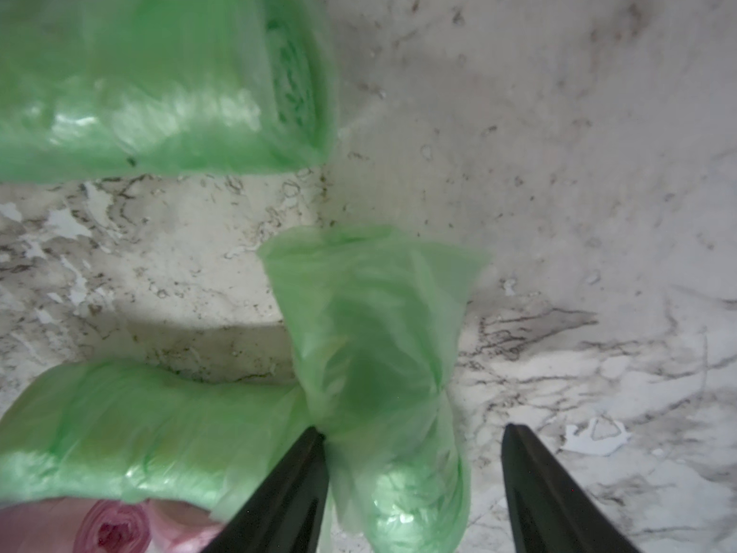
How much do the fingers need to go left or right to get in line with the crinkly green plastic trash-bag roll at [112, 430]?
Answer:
left: 8.9 cm
